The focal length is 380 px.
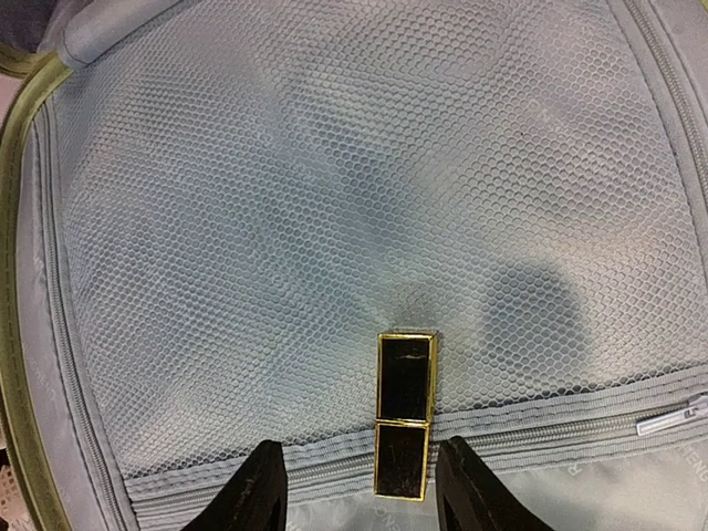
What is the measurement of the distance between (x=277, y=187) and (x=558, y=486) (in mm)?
186

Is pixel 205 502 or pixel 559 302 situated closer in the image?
pixel 559 302

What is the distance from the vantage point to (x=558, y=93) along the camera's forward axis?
131 millimetres

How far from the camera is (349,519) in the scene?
16.3 cm

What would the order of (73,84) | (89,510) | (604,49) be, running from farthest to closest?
1. (73,84)
2. (89,510)
3. (604,49)

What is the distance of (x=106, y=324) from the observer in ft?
0.559

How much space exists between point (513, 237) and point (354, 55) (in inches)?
4.08

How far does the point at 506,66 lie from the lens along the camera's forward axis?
13.6 centimetres

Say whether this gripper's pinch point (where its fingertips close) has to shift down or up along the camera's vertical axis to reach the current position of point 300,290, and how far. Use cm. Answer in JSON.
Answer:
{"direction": "up", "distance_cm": 4.1}

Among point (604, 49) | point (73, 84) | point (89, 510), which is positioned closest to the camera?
point (604, 49)

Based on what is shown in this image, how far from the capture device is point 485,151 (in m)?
0.143

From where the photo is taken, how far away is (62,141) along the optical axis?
17.5cm

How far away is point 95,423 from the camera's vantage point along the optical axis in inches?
6.48

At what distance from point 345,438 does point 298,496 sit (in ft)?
0.151

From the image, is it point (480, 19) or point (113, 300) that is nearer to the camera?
point (480, 19)

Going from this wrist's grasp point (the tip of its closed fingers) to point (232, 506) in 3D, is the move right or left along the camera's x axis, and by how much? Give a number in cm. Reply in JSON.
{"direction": "left", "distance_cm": 2.6}

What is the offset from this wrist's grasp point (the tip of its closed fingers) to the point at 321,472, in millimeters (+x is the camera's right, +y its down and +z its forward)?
(-18, 50, 71)

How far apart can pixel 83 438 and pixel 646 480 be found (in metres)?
0.288

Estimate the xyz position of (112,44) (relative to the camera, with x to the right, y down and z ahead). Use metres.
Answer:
(-0.142, -0.127, 0.161)

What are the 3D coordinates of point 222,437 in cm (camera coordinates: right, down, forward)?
(-6.8, 8.9, 17.1)

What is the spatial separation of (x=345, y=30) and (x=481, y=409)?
7.01 inches

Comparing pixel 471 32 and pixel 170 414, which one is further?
pixel 170 414

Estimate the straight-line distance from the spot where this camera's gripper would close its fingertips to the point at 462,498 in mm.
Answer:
32

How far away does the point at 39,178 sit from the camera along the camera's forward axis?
0.576ft

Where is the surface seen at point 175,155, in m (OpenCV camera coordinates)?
(-0.090, -0.054, 0.169)

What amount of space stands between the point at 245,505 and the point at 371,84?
15.5cm

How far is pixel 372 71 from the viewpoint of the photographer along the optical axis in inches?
5.88
